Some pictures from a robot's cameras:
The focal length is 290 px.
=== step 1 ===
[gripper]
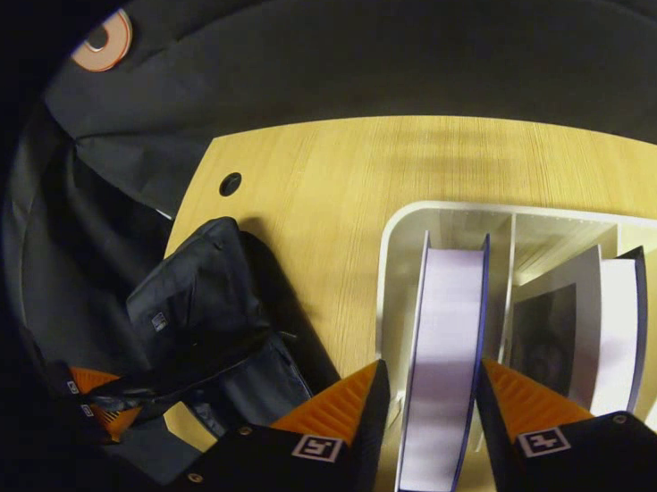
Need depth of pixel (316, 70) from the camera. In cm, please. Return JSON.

{"result_cm": 32.3}

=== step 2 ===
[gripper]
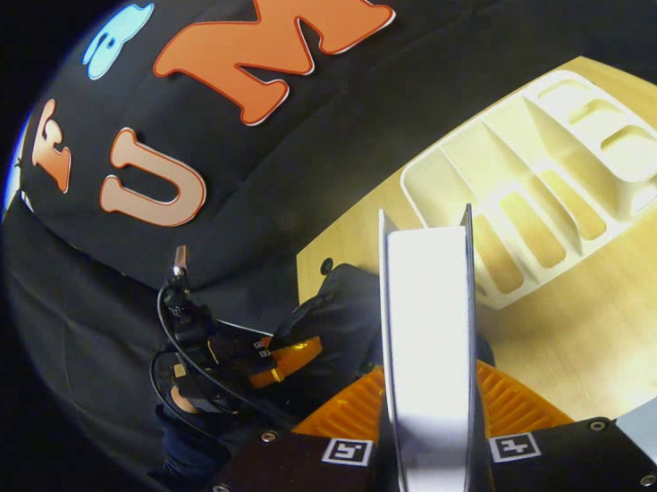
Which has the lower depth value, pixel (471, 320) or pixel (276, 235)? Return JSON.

{"result": "pixel (471, 320)"}

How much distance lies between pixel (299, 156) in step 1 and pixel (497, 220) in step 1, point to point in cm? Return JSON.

{"result_cm": 38.5}

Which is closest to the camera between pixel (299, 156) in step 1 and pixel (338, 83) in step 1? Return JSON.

{"result": "pixel (338, 83) in step 1"}

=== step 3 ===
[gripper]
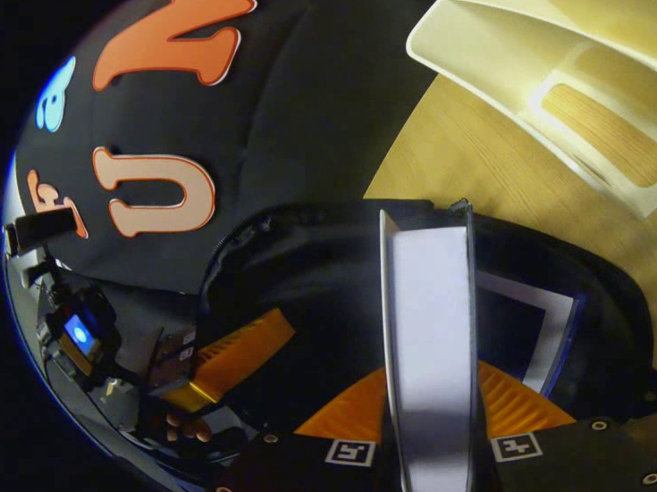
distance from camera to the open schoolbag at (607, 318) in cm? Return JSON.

{"result_cm": 14.1}

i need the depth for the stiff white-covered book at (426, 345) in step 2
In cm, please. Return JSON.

{"result_cm": 9.7}

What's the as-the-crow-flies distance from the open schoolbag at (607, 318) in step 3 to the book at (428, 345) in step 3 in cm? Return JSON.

{"result_cm": 18.6}

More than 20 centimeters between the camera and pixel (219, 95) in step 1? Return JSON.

{"result": true}

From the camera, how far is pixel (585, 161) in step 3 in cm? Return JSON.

{"result_cm": 18.3}

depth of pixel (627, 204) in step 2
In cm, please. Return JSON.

{"result_cm": 21.0}

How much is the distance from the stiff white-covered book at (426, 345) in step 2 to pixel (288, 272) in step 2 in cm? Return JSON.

{"result_cm": 99.3}

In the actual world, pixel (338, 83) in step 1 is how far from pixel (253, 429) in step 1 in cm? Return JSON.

{"result_cm": 43.0}

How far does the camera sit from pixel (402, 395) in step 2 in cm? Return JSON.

{"result_cm": 9.6}

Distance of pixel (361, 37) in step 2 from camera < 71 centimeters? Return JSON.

{"result": true}

